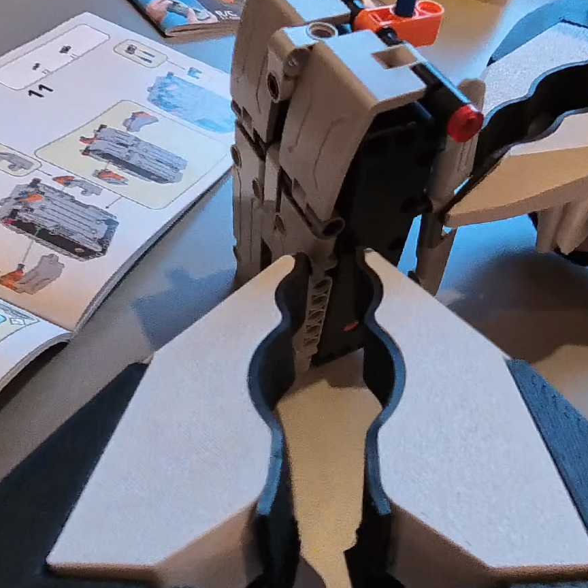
The spot at x=195, y=382 appears at a camera distance of 9 cm.
The spot at x=316, y=554 lies at roughly 16 cm from the camera.
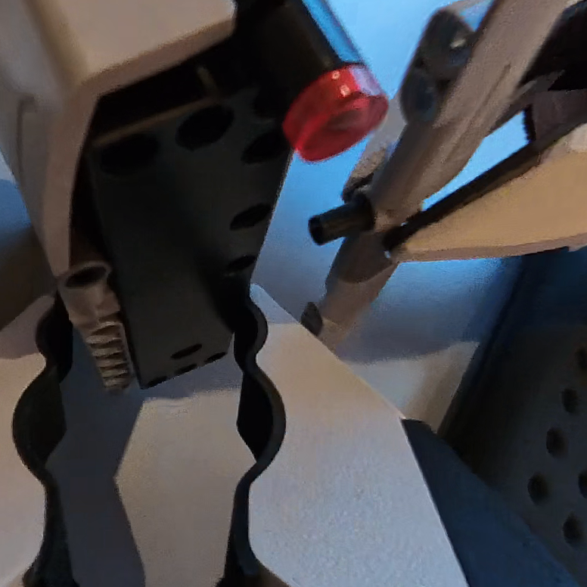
The spot at x=422, y=163 appears at a camera distance of 9 cm.
The spot at x=121, y=405 lies at roughly 16 cm from the camera.
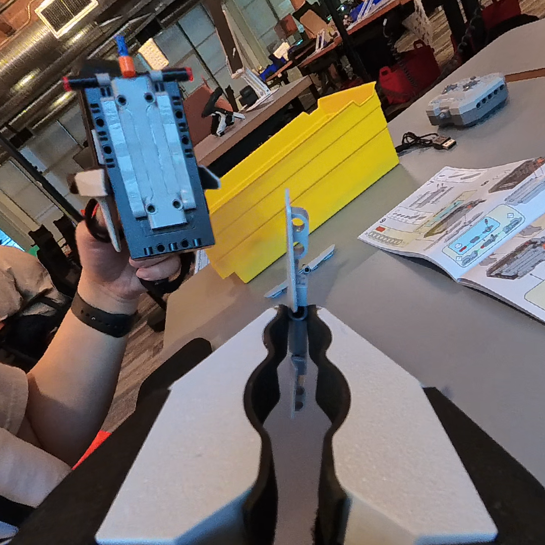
The spot at x=448, y=60 appears at a camera distance of 414 cm.
The spot at x=168, y=240 lies at roughly 29 cm from the camera.
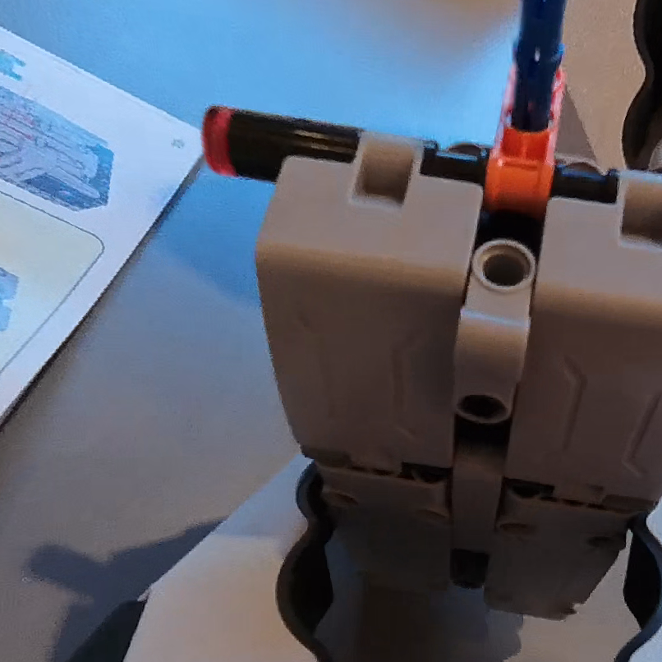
The spot at x=325, y=309 appears at a camera distance of 8 cm.
The spot at x=237, y=406 lies at roughly 19 cm from the camera.
